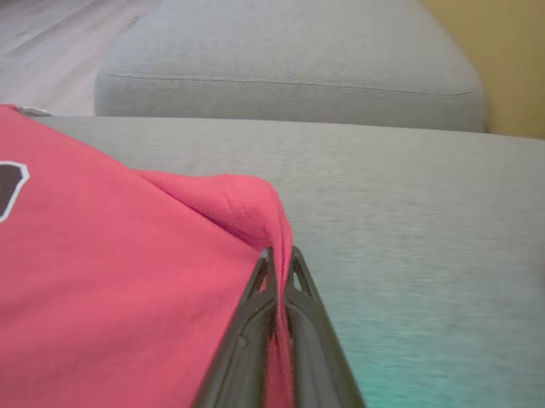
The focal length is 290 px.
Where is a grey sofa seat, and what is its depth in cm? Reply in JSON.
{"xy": [345, 61], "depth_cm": 34.6}
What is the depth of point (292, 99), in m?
0.35
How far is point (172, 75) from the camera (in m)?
0.35
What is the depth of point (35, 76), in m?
1.08
